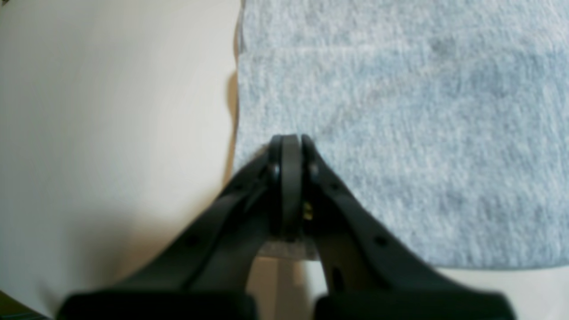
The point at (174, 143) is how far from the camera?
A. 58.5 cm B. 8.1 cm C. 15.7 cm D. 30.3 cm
C
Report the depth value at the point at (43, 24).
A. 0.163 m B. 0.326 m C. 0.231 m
C
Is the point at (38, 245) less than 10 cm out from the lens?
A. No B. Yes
A
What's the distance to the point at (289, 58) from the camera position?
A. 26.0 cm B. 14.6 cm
B
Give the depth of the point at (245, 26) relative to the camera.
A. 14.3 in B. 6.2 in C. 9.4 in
B
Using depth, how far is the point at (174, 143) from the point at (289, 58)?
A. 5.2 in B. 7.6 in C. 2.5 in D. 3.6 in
D
